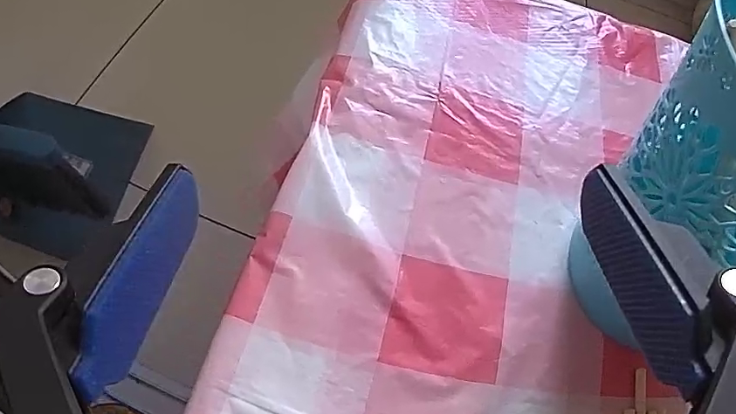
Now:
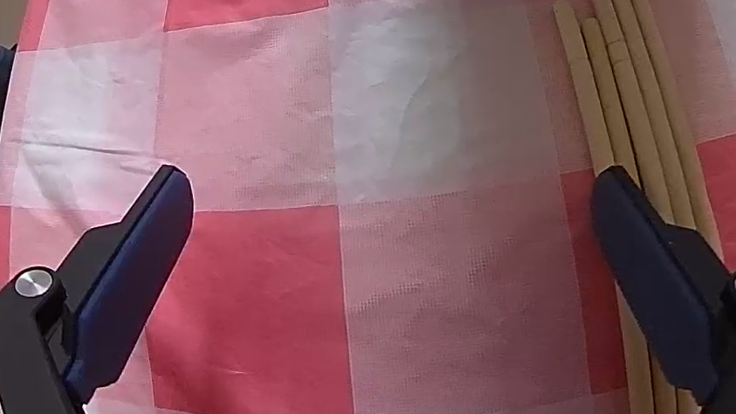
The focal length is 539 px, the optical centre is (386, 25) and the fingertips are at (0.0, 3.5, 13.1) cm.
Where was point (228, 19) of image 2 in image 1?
[426, 370]
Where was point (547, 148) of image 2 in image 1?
out of view
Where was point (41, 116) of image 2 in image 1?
[251, 381]
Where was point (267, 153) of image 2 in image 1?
out of view
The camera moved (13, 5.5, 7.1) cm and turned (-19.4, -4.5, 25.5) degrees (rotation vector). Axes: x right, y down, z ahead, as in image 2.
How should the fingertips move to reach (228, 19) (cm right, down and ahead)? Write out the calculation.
In image 1: (426, 370)
Lens distortion: too large to triangulate
Estimated depth: about 16.0 cm
Right of the camera = (x - centre x) * depth / focal length = (228 - 386) * 16.0 / 539 = -4.7 cm
Down from the camera = (y - centre y) * depth / focal length = (19 - 25) * 16.0 / 539 = -0.2 cm
Offset = (right, down, depth) - fingertips = (-4.7, -0.2, 16.0) - (0.0, 3.5, 13.1) = (-4.7, -3.7, 2.9) cm
Would closing now pinch that exact spot? no
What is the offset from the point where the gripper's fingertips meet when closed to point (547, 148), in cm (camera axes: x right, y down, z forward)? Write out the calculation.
In image 1: out of view, so can't triangulate
Estimated depth: about 12.8 cm
Right of the camera: about 4.0 cm
Down from the camera: about 3.1 cm
Offset = (right, down, depth) - fingertips = (4.0, 3.1, 12.8) - (0.0, 3.5, 13.1) = (4.0, -0.4, -0.3) cm
Would closing now pinch that exact spot? maybe
